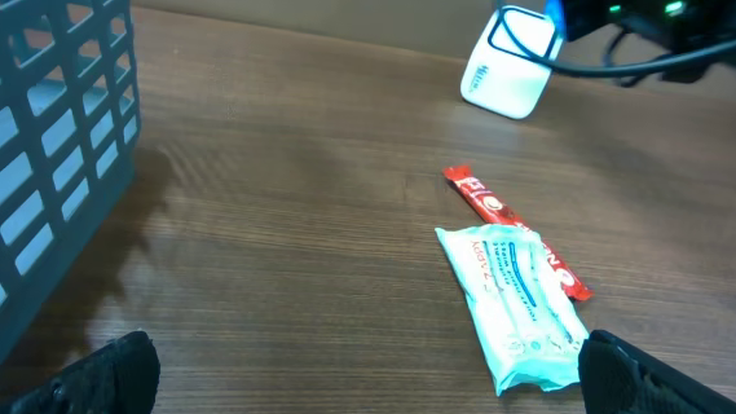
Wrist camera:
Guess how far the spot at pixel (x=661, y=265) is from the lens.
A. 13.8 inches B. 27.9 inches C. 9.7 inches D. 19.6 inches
A
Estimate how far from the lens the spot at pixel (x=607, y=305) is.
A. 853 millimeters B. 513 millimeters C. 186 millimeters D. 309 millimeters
D
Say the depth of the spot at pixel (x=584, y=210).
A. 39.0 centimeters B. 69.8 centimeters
A
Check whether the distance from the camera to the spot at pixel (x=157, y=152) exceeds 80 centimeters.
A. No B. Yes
A
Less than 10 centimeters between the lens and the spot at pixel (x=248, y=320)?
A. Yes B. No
B
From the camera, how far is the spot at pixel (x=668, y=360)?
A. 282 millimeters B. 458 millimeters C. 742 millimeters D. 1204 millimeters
A
